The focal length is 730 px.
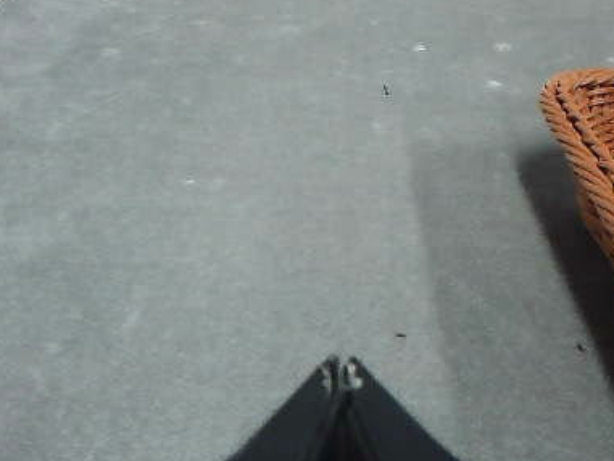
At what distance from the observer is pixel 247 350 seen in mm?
300

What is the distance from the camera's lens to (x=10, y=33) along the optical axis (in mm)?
609

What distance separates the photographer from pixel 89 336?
30.9cm

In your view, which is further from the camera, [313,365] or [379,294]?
[379,294]

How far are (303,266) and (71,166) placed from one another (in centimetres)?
16.4

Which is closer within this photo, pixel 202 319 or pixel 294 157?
pixel 202 319

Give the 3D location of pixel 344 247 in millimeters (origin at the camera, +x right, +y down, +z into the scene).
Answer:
(18, 8, 356)

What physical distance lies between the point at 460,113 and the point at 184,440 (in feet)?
0.968

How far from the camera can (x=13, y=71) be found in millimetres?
538

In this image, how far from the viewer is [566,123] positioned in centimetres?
32.5

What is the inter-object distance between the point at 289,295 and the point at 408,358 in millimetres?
64

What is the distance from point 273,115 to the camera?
18.65 inches

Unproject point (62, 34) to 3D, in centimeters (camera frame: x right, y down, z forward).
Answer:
(-19.6, -15.8, 60.2)

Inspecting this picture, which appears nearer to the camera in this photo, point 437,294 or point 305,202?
point 437,294

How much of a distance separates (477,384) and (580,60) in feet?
1.142

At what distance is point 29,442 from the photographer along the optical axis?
265mm

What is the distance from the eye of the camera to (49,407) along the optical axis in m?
0.278

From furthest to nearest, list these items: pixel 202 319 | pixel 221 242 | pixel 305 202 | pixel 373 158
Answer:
pixel 373 158 → pixel 305 202 → pixel 221 242 → pixel 202 319

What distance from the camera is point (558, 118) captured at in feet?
1.088

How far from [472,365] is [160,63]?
358 millimetres

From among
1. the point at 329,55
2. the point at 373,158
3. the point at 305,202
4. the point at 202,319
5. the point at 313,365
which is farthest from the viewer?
the point at 329,55

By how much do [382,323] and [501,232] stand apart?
0.093m

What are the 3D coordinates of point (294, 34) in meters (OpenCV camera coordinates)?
(-0.010, -0.158, 0.593)
